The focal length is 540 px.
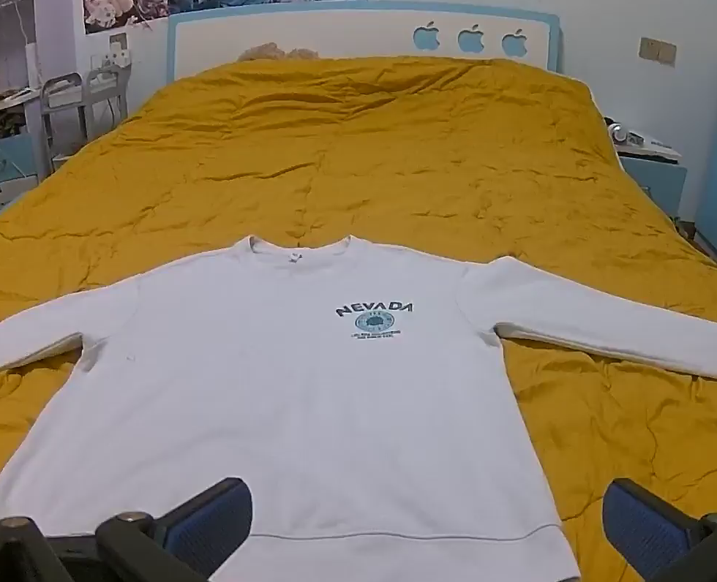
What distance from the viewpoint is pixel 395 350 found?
535 mm

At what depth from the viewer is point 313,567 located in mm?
299

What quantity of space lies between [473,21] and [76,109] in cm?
146.2

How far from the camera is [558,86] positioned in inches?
64.16

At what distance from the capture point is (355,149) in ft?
4.341

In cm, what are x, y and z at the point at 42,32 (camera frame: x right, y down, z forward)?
(-123.7, -102.7, 166.0)

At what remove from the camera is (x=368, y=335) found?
56.2cm

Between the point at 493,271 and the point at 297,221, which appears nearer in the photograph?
the point at 493,271

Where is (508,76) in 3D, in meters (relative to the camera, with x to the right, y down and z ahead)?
(0.465, -0.719, 1.642)

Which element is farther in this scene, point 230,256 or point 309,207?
point 309,207

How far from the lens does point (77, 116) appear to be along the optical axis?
175.3 centimetres

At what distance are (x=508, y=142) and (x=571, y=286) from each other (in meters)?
0.880

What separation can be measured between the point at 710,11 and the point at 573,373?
6.567 ft

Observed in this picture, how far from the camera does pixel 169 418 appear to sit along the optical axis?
0.441 metres

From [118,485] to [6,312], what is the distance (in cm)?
44.0

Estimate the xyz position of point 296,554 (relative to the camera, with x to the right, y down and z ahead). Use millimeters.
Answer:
(-42, 161, 308)

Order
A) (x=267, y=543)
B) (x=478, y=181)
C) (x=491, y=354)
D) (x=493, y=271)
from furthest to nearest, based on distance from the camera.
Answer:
(x=478, y=181) → (x=493, y=271) → (x=491, y=354) → (x=267, y=543)

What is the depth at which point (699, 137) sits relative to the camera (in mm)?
1842

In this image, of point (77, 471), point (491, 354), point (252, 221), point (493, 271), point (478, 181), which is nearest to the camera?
point (77, 471)

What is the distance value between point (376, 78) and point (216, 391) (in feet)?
4.449

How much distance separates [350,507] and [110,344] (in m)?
0.362

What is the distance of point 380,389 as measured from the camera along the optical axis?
475 millimetres
